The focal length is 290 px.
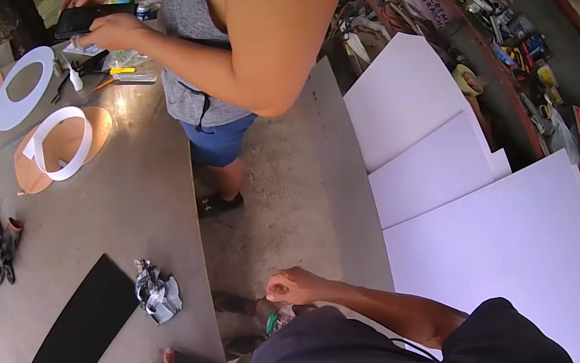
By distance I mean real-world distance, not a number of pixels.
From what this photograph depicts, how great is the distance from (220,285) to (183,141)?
834 mm

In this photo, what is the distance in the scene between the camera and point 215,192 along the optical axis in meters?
1.413

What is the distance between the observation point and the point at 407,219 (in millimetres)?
1161

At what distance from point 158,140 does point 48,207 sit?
0.362 m

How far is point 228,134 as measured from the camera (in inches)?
27.17

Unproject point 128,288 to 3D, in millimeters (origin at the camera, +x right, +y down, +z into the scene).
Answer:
(-371, 229, 541)

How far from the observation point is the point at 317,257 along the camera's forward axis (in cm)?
146.3

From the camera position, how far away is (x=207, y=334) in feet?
1.781

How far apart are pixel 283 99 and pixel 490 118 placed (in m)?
1.101

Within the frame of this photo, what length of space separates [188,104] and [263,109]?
0.257 m

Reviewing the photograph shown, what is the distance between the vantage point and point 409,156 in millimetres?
1129

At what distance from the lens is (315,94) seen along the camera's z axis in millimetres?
1728

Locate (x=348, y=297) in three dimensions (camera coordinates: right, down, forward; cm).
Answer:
(10.1, 19.6, 45.0)

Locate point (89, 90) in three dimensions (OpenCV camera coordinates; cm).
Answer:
(-63.2, -32.2, 72.0)

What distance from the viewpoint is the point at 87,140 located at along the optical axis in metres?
0.623

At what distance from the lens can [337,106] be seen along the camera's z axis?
5.113 feet

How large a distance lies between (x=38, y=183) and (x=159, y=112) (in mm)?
415

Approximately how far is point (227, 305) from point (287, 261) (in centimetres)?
39.9
